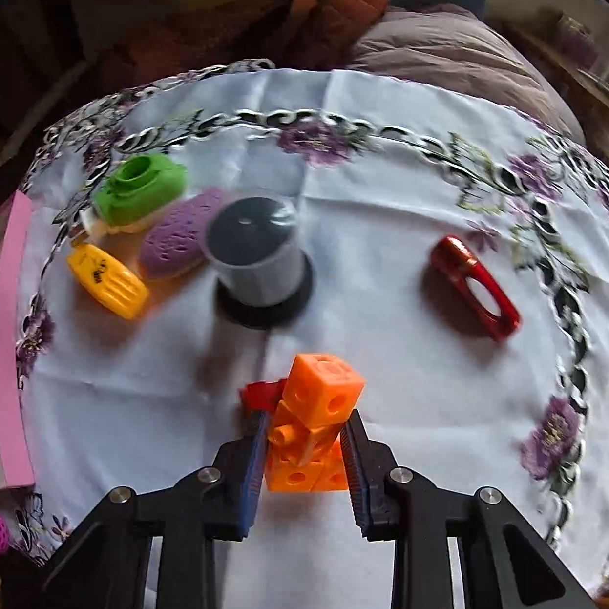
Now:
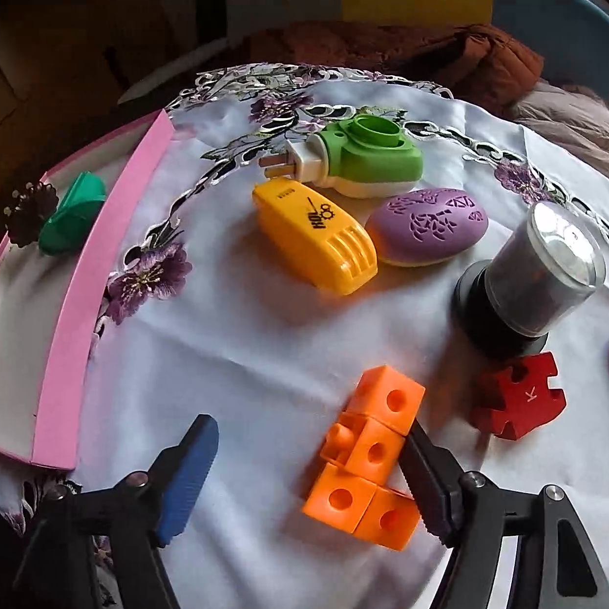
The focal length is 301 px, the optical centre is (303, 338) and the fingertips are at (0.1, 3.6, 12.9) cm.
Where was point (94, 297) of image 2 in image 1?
[10, 365]
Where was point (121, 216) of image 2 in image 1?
[10, 299]
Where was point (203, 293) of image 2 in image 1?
[64, 341]
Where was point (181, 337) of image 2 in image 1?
[59, 376]
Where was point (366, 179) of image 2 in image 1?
[134, 219]
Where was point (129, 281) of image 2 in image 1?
[27, 346]
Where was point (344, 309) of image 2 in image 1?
[140, 325]
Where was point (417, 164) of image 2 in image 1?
[175, 184]
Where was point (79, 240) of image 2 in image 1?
out of view
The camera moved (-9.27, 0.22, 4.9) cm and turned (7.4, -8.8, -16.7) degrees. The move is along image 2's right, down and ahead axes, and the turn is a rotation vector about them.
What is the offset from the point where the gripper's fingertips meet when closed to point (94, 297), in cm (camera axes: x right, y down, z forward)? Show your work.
Same point in image 1: (10, 365)
Lens distortion: too large to triangulate
Depth by eye ≈ 14.4 cm
Right of the camera ≈ -12.3 cm
Down from the camera ≈ -2.4 cm
Offset = (right, down, depth) - fingertips = (-12.3, -2.4, 14.4) - (0.1, 3.6, 12.9) = (-12.4, -6.0, 1.5) cm
Would closing now pinch that exact spot? no
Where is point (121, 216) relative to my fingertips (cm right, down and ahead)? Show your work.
Same point in image 1: (10, 299)
Lens distortion: too large to triangulate
Depth by eye ≈ 16.8 cm
Right of the camera ≈ -12.6 cm
Down from the camera ≈ -8.5 cm
Offset = (right, down, depth) - fingertips = (-12.6, -8.5, 16.8) - (0.1, 3.6, 12.9) = (-12.7, -12.1, 3.9) cm
Would closing now pinch that exact spot? no
